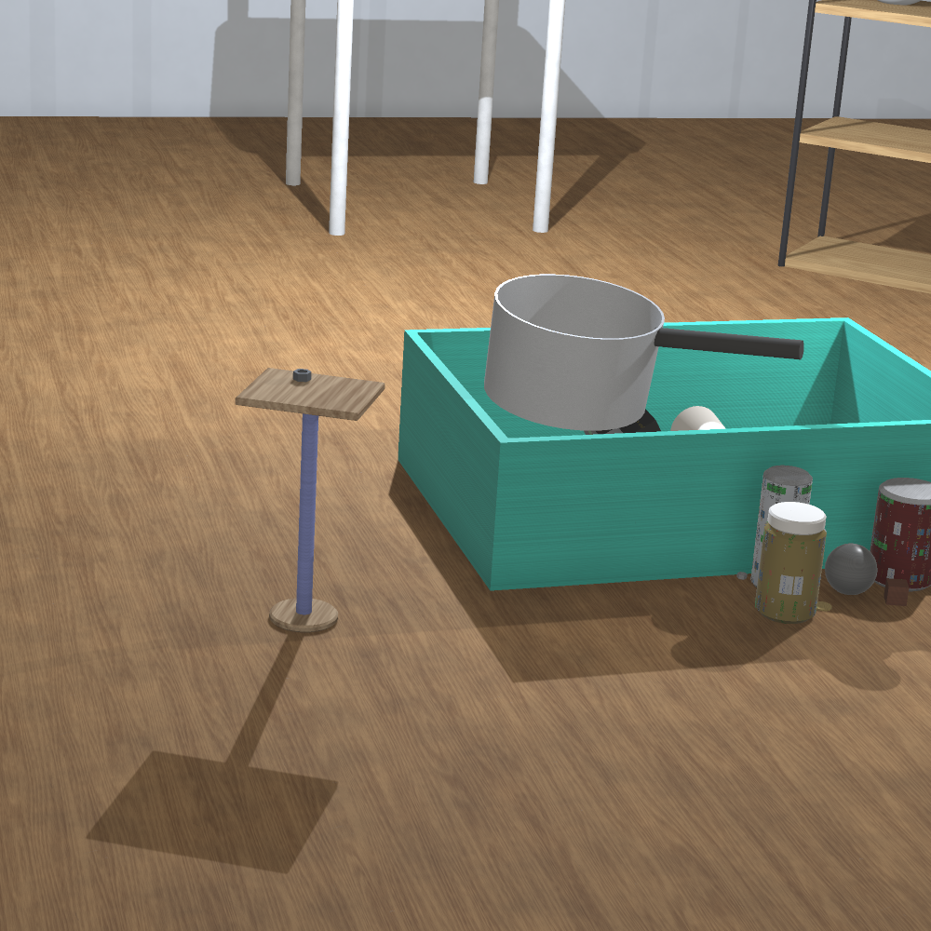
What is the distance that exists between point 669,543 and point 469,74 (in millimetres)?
2589

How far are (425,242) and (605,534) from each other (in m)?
1.456

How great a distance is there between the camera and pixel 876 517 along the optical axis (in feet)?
7.359

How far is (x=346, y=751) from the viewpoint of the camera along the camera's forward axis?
1.828 metres

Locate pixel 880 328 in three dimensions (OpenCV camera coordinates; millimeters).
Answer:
(660, -219, 3218)

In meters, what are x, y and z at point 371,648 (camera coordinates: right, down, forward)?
(-0.095, 0.184, 2.029)

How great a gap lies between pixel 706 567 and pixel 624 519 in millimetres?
121

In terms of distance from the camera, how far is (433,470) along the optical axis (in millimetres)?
2376

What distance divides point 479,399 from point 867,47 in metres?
2.688

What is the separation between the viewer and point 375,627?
2074 mm

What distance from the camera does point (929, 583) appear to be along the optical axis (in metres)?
2.247

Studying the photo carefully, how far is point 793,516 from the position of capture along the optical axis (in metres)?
2.114

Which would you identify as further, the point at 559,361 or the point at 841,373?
the point at 841,373

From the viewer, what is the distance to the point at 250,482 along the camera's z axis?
243.2 centimetres

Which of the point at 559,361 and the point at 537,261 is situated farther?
the point at 537,261

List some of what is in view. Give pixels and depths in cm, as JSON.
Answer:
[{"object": "pot", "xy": [588, 366], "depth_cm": 228.0}, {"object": "jar", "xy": [790, 562], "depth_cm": 211.2}]

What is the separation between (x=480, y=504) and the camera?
2196 mm

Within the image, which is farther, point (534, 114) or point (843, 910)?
point (534, 114)
